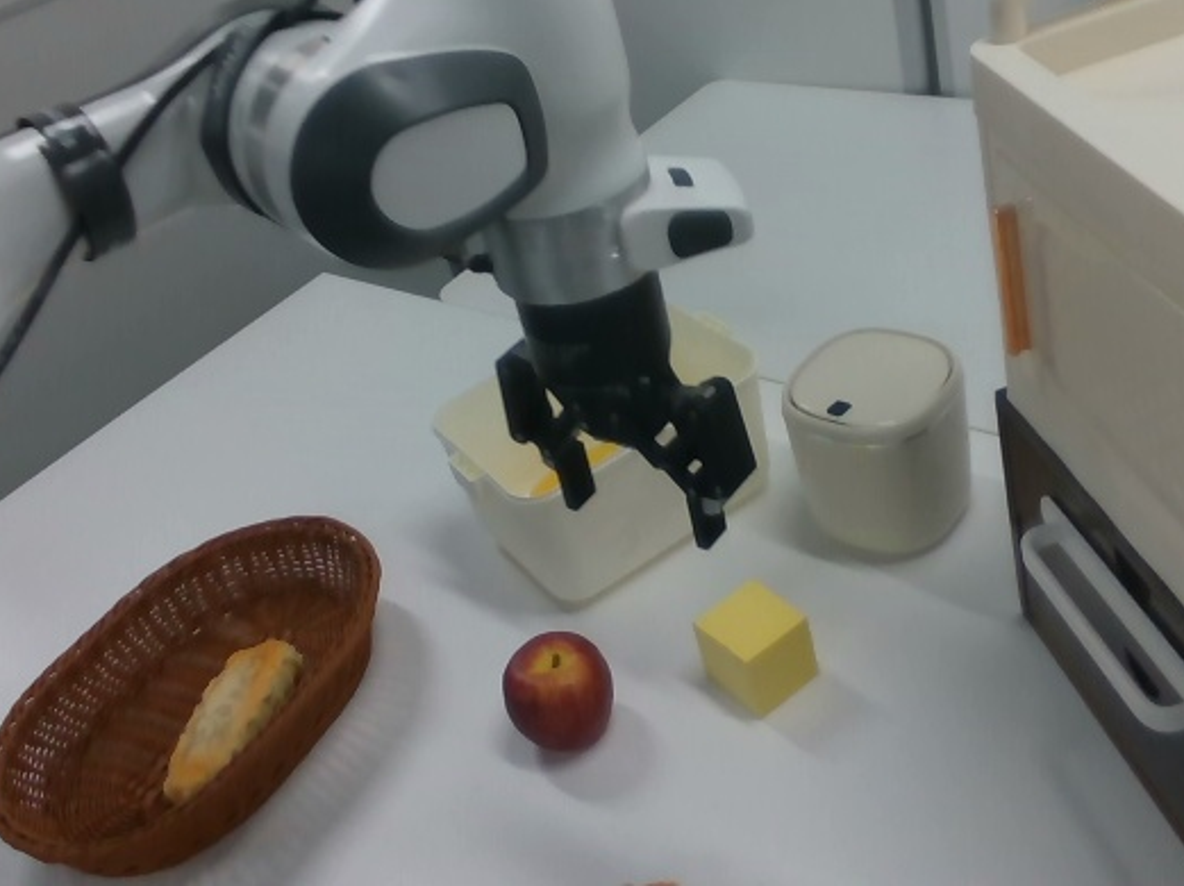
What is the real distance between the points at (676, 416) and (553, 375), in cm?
7.9
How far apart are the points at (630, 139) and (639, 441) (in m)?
0.164
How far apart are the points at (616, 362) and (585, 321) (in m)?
0.029
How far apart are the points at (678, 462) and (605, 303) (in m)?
0.100
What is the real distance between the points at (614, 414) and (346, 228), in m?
0.202
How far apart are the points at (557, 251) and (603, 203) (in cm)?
3.1
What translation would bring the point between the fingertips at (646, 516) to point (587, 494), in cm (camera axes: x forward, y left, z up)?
2.4, 3.5, 1.0
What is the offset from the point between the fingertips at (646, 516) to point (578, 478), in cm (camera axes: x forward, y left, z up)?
1.4, 4.0, 2.0
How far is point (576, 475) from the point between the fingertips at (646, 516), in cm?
4.8
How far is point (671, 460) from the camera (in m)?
0.717
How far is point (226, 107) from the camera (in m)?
0.601
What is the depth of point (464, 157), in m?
0.570
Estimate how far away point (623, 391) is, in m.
0.714
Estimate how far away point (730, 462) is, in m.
0.721
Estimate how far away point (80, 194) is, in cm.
59.9
